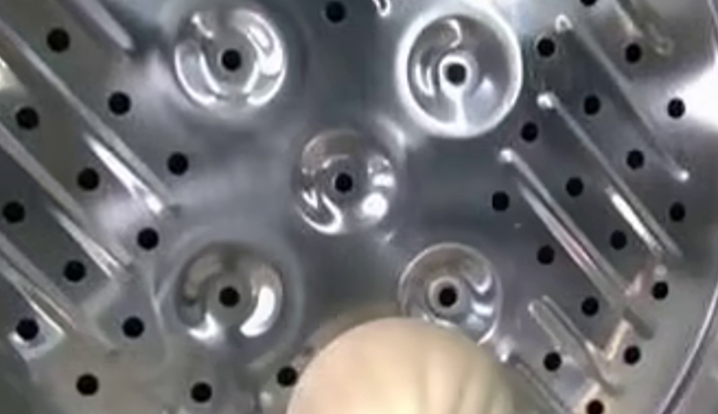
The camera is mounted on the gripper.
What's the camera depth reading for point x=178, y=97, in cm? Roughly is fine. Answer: 22
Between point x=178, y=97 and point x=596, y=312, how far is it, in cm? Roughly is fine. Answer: 16
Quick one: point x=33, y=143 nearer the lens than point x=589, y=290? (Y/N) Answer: Y
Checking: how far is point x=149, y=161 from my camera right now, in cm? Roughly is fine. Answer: 22
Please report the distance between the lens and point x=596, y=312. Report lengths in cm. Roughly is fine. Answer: 25
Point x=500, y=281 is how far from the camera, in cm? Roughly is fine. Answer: 24
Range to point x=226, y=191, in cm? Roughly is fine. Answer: 22
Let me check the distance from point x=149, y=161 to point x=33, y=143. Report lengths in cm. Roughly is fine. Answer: 3
